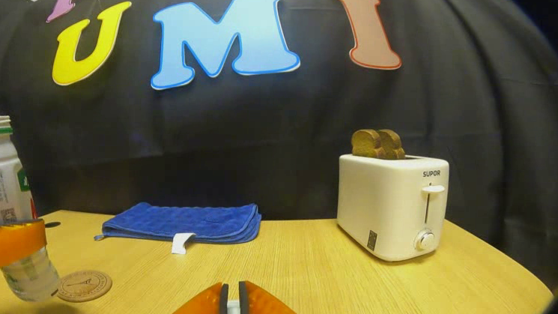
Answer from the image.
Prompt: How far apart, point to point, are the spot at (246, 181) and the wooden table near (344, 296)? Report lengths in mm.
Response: 361

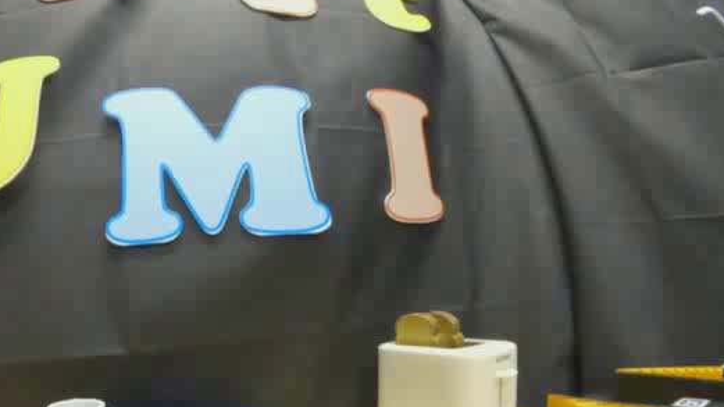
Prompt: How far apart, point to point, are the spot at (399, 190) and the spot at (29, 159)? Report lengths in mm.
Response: 650

